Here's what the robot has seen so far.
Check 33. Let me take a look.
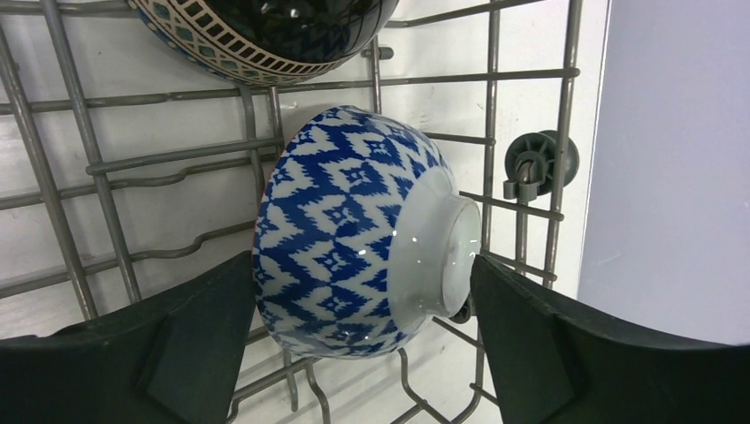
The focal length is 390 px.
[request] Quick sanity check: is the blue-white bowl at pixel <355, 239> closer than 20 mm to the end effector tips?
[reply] no
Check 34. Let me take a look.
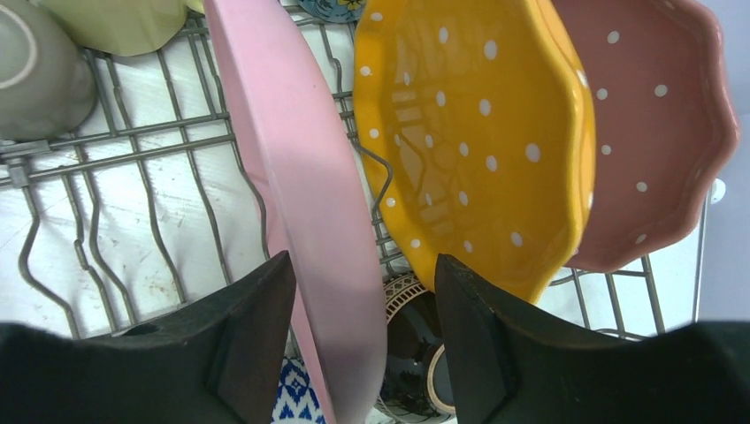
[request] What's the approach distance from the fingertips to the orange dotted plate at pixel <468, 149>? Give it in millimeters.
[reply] about 71 mm
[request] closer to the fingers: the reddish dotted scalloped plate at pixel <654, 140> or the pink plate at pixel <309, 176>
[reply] the pink plate
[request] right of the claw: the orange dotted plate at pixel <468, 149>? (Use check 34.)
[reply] yes
